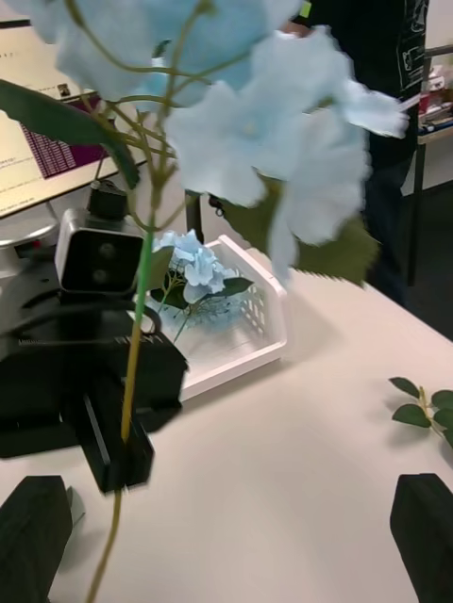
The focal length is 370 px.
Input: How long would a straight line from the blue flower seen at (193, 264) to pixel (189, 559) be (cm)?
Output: 39.2 cm
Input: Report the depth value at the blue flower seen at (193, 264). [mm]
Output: 594 mm
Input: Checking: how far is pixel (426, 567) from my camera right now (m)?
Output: 0.086 m
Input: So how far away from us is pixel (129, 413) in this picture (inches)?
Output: 7.0 in
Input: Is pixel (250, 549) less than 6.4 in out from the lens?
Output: no
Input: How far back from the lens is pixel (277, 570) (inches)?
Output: 14.4 in
